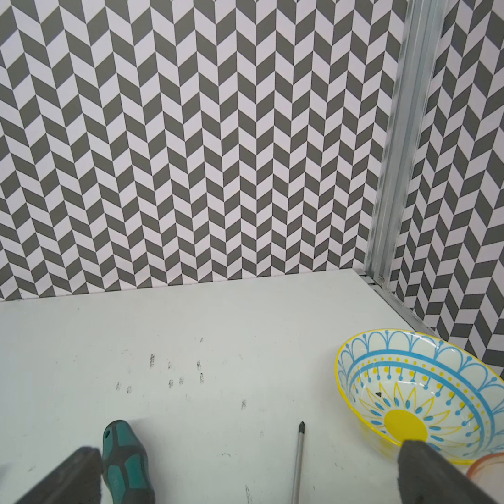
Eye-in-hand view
Q: On a round trip from its current spot to the black-handled screwdriver at column 297, row 466 and back, does the gripper's outbound leg head left in the camera view?
A: no
Q: To bring the black-handled screwdriver at column 297, row 466 and the gripper together by moving only the black-handled screwdriver at column 297, row 466, which way should it go in the camera view: right or left?
A: left
Q: Drag the patterned bowl at column 429, row 400 horizontally toward the nearest side edge of the frame. Which of its sides is at the front, right or left?
A: right
